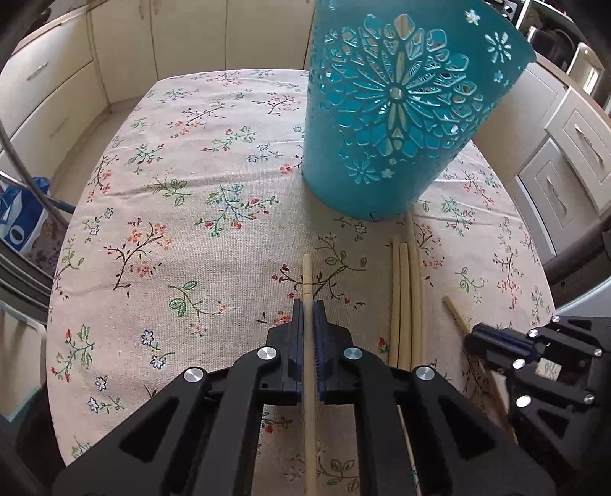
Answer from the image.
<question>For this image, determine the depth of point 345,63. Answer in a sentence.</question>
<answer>I'd estimate 8.1cm.</answer>
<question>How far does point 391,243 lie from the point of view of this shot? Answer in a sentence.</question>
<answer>I'd say 16.4cm.</answer>
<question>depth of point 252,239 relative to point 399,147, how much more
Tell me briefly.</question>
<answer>by 4.2cm</answer>
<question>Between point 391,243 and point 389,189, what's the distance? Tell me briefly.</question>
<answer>Looks like 4.5cm.</answer>
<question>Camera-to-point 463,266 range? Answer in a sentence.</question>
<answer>I'd estimate 16.4cm.</answer>
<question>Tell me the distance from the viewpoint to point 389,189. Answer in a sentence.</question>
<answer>Point 389,189 sits about 13.5cm away.</answer>
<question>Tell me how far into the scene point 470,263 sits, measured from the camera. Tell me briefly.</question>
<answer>16.7cm, roughly.</answer>
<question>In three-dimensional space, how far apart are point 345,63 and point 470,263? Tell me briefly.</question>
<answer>Estimated: 18.0cm.</answer>
